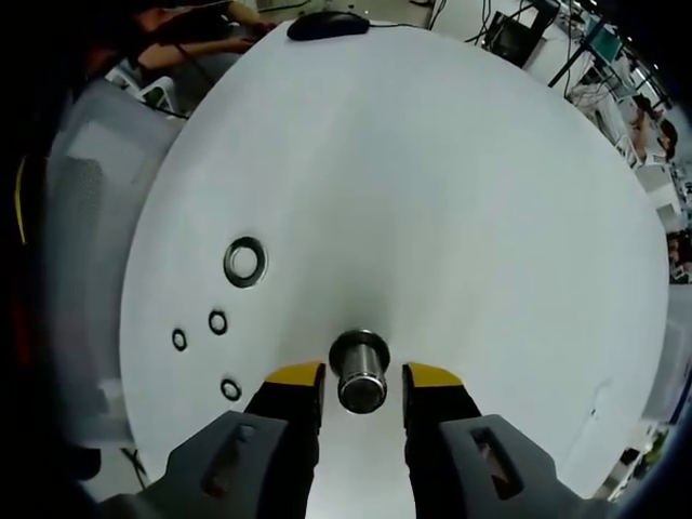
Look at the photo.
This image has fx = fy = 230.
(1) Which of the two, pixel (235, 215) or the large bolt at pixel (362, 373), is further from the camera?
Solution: pixel (235, 215)
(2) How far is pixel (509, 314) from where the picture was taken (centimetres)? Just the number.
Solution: 14.1
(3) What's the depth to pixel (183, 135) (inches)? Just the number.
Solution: 6.6
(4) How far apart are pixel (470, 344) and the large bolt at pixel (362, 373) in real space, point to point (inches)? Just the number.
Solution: 3.9
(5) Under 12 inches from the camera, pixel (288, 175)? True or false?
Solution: true
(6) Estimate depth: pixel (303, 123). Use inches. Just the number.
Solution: 6.4
